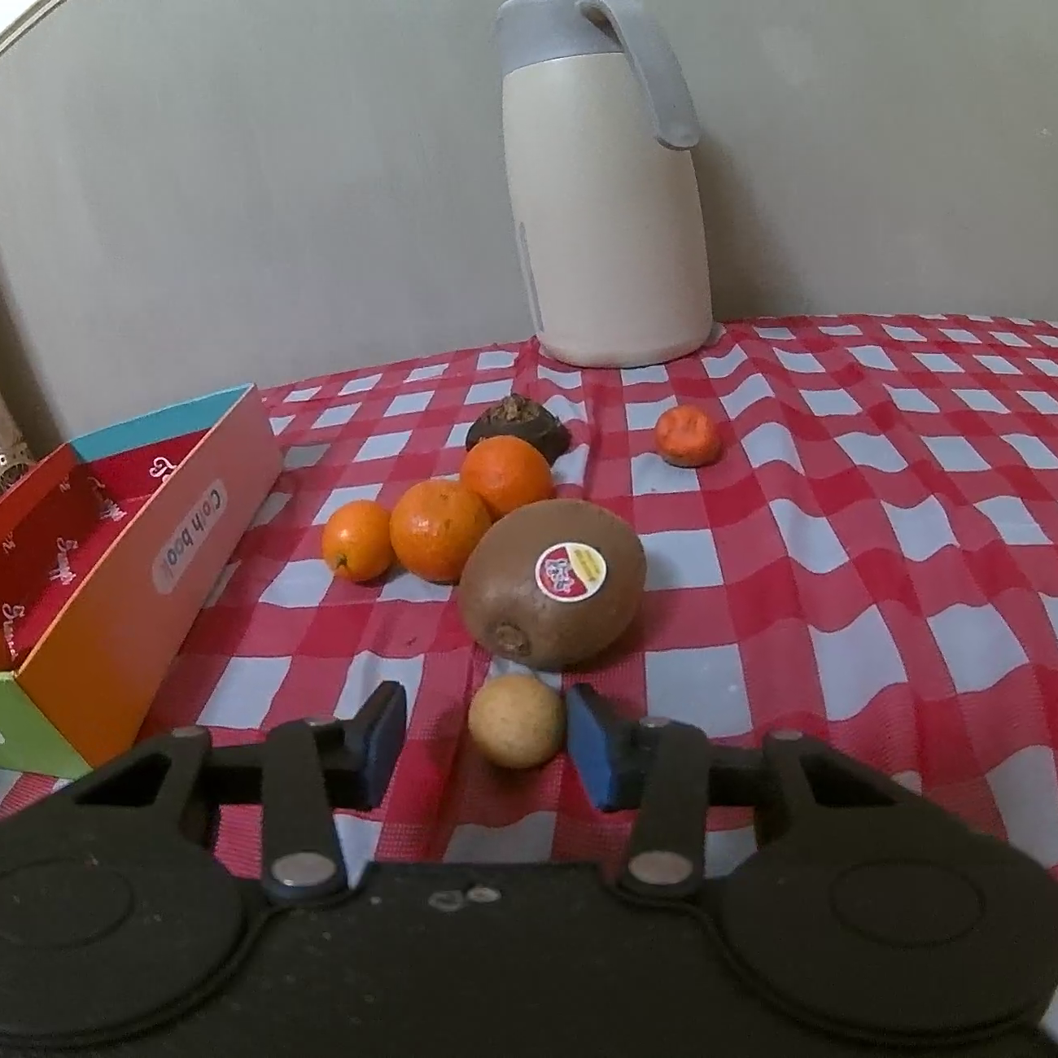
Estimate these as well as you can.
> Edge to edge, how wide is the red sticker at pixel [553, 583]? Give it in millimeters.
20 mm
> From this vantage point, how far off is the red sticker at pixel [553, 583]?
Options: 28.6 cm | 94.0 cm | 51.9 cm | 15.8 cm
15.8 cm
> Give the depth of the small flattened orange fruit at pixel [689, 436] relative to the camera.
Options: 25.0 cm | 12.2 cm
25.0 cm
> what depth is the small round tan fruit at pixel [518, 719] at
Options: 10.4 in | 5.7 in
5.7 in
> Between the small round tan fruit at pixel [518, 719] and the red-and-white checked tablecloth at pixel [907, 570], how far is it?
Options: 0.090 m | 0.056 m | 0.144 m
0.144 m
